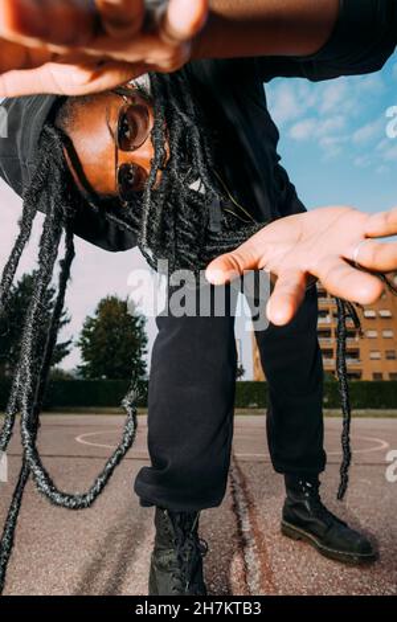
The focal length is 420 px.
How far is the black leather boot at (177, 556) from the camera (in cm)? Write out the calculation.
Edges: (177, 512), (177, 595)
Real size ≈ 21.4 cm
Size in pixels = 595 - 512 = 83 px
Distance from the camera = focal length × real size / size in pixels = 420 × 21.4 / 83 = 108.3 cm
